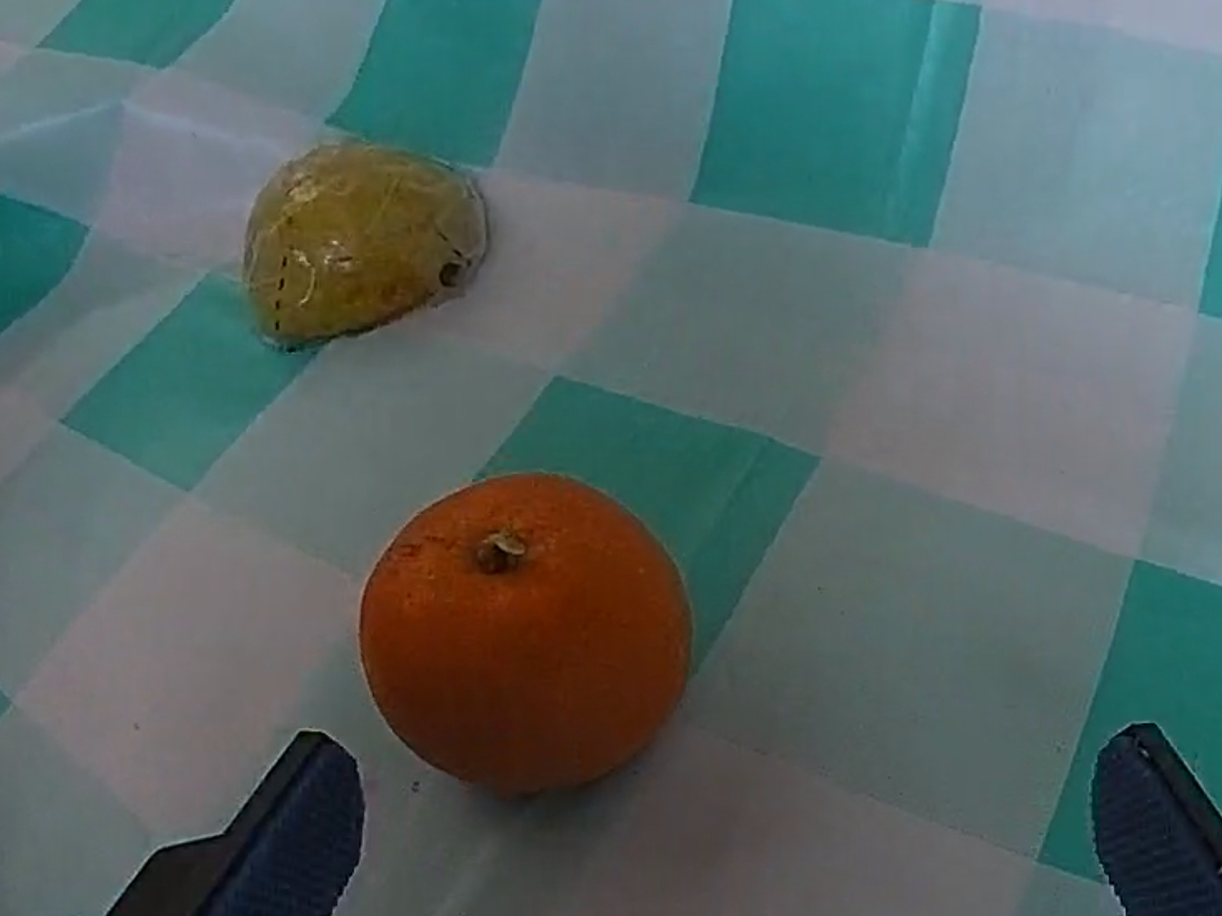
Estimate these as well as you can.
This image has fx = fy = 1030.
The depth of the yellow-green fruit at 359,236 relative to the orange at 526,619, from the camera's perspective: farther.
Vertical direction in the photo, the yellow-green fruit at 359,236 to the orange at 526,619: down.
